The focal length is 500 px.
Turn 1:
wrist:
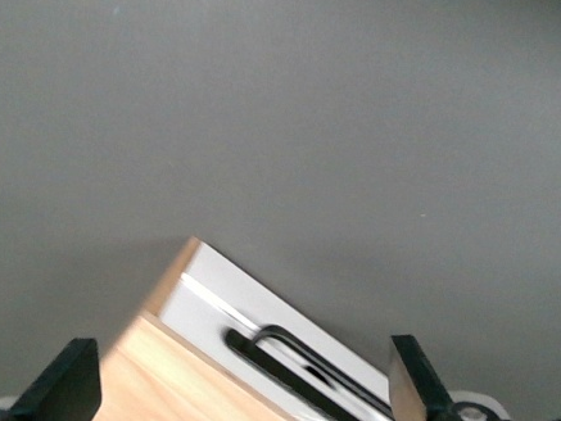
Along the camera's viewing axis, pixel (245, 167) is 541 millimetres out.
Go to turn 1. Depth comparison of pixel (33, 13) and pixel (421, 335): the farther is pixel (421, 335).
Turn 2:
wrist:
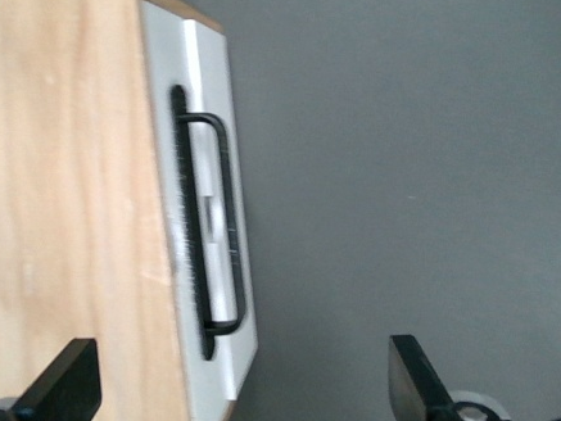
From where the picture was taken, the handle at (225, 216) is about 390 millimetres away.
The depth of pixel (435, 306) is 515 millimetres.
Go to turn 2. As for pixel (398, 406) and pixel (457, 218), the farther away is pixel (457, 218).
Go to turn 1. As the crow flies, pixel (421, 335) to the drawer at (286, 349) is 213 millimetres.
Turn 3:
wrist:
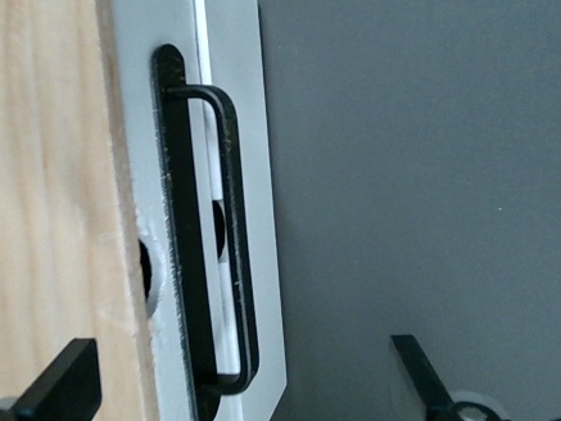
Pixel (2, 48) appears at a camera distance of 207 millimetres.
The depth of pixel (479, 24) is 340 millimetres.
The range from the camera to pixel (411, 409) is 128 millimetres.
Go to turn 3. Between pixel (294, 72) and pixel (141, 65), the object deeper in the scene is pixel (294, 72).
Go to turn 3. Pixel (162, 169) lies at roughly 243 millimetres from the camera.
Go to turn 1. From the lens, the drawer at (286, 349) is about 441 millimetres away.
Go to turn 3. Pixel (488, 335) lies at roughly 388 millimetres from the camera.
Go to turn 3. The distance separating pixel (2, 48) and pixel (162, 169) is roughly 87 millimetres.
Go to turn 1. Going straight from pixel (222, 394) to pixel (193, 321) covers 61 millimetres.
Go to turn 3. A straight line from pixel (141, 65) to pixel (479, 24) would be 242 millimetres long.
